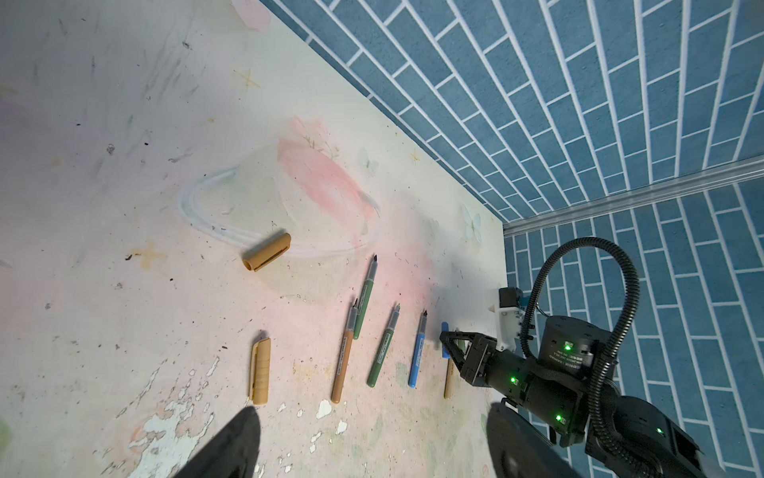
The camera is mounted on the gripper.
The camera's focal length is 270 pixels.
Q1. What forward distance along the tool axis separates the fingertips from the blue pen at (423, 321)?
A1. roughly 11.8 in

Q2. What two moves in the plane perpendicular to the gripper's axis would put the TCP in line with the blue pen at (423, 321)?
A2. 3.4 in right, 8.4 in down

